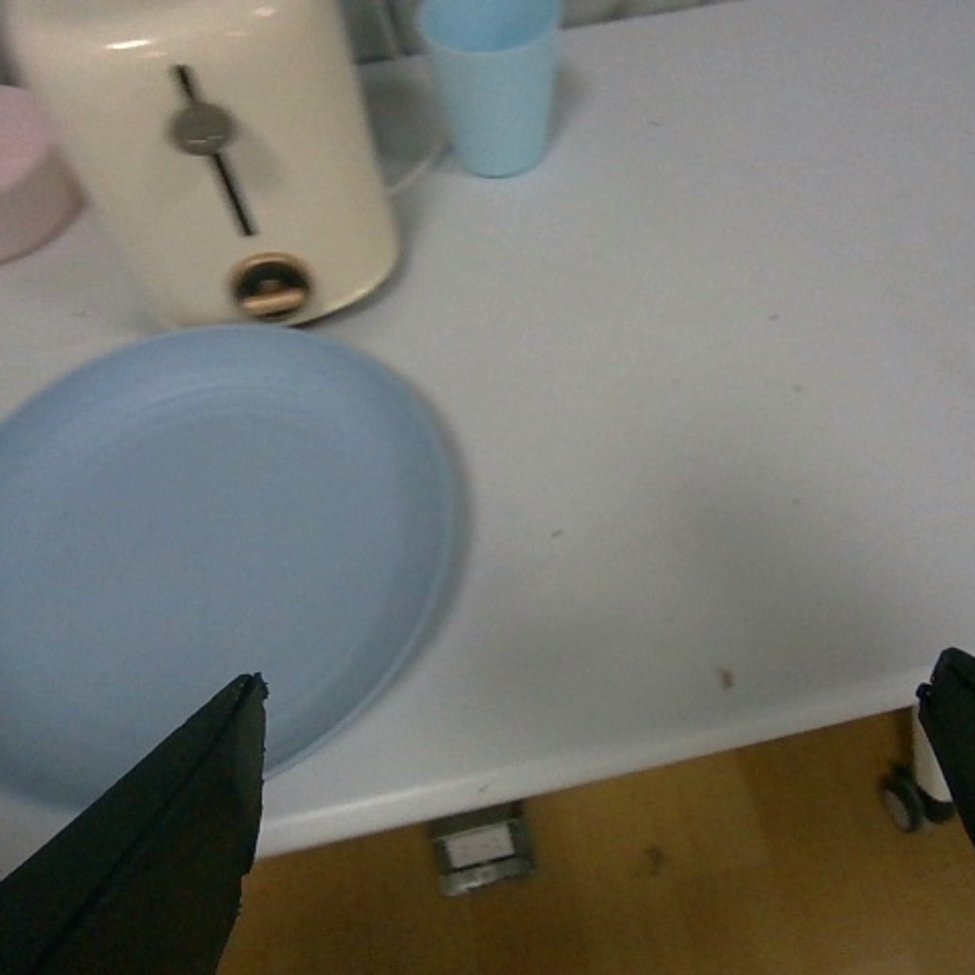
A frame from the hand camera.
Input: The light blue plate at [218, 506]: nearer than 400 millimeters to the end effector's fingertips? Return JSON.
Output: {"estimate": true}
